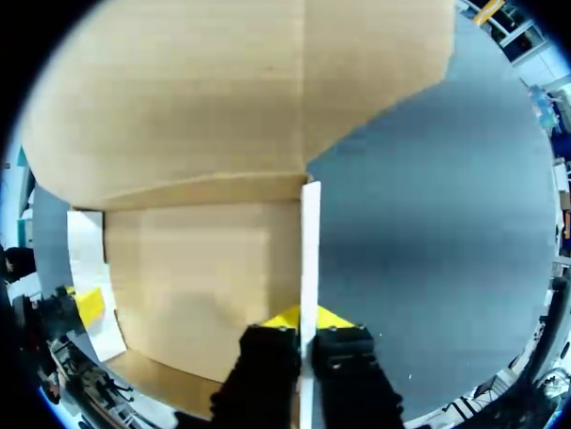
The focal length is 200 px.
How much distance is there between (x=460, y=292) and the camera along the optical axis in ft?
0.317

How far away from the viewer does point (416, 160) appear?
0.342ft

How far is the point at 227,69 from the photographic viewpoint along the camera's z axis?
0.389ft

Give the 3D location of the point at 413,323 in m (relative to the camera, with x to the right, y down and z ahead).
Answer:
(0.087, 0.074, 0.100)

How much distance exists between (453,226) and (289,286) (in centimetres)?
11.8

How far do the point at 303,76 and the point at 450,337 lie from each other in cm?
23.3

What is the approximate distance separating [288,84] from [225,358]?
0.638ft

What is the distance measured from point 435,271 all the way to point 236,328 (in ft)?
0.448

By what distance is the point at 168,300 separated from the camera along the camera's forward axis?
0.112m

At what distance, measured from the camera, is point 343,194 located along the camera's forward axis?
0.107 metres

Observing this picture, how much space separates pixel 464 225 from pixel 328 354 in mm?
130

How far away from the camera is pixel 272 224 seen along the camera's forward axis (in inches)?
4.19

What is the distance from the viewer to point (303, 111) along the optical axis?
0.115 meters

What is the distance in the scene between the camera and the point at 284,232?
105 millimetres

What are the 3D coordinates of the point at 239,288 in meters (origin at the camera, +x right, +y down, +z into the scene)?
(-0.027, 0.042, 0.107)

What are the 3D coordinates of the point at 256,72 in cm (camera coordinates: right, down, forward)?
(-2.4, -10.5, 11.7)

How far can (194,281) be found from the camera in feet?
0.361

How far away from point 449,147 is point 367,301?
0.415 ft
